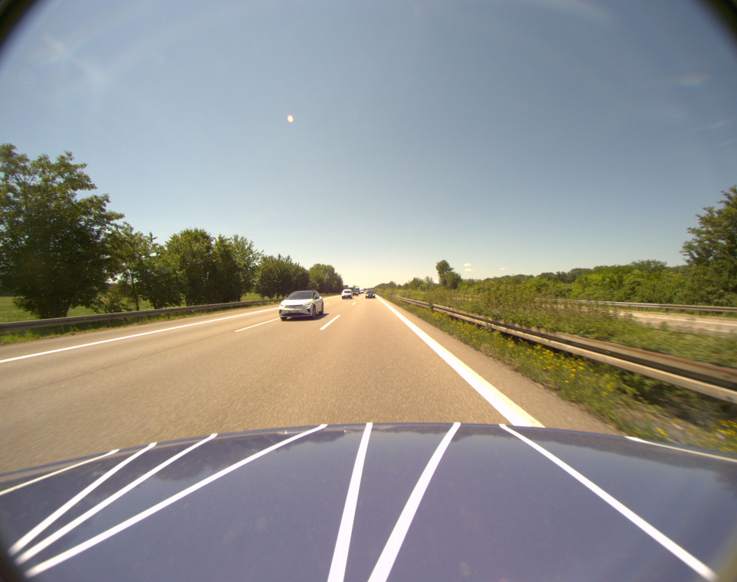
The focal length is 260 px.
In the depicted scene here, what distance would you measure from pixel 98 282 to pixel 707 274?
43.1 meters

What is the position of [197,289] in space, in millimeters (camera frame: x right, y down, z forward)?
(-17153, -413, 25726)

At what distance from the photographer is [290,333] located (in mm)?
10507

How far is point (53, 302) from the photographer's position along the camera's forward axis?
602 inches

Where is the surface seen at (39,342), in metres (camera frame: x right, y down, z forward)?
(-12.87, 1.90, 10.07)

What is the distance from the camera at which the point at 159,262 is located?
22.7 metres

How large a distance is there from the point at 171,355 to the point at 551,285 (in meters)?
43.7

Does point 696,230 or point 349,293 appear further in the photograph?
point 349,293

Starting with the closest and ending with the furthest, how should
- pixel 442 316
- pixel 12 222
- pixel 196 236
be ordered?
pixel 442 316, pixel 12 222, pixel 196 236

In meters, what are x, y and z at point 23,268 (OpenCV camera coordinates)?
(-18.48, -1.37, 13.79)

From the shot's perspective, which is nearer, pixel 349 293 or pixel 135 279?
pixel 135 279

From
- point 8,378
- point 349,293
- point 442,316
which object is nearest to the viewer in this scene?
point 8,378

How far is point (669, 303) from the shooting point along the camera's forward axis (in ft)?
71.8

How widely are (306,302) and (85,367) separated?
8.94 meters

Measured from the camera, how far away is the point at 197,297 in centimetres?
2502

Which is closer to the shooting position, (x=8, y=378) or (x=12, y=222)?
(x=8, y=378)

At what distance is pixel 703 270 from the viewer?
20.3 meters

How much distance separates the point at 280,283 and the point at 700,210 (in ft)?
178

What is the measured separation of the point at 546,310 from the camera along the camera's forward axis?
574 cm

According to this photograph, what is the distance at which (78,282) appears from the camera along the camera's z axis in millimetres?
15226

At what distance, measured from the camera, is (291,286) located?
55.0 meters

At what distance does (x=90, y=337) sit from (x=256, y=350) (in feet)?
30.6

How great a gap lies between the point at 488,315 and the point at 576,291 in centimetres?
3433
